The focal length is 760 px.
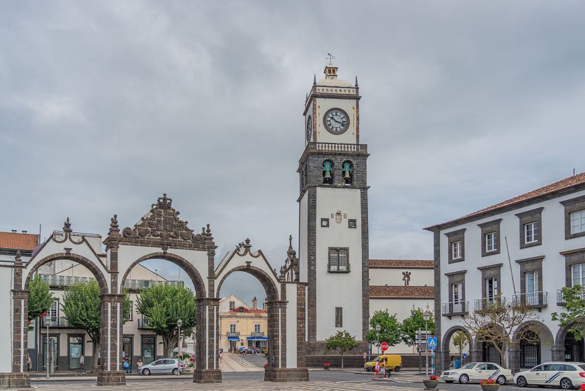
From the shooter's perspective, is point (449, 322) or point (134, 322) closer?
point (449, 322)

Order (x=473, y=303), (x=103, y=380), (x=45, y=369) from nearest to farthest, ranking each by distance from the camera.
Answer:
1. (x=103, y=380)
2. (x=473, y=303)
3. (x=45, y=369)

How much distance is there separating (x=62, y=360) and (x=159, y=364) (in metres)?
12.1

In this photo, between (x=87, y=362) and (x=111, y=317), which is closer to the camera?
(x=111, y=317)

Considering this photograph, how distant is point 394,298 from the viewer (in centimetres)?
7038

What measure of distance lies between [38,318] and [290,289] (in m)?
26.5

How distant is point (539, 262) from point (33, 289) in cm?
3453

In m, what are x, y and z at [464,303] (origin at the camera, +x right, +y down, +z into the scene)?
(10.87, 6.79, 47.66)

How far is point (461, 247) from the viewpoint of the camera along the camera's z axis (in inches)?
1949

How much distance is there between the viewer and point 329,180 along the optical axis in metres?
65.1

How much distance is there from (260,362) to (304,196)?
18160 mm

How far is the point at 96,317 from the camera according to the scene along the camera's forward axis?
56562mm

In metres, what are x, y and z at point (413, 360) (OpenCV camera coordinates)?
(10.35, 14.16, 64.81)

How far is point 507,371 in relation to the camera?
3947 cm

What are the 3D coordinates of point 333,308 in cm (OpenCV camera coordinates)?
(338, 938, 6288)

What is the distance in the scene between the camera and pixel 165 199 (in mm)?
38375

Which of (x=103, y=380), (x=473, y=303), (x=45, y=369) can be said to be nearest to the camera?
(x=103, y=380)

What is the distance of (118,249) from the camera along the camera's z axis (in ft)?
121

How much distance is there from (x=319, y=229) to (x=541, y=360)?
2569 cm

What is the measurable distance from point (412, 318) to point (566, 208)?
85.2ft

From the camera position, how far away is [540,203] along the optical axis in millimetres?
42656

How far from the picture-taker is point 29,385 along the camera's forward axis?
33906 mm
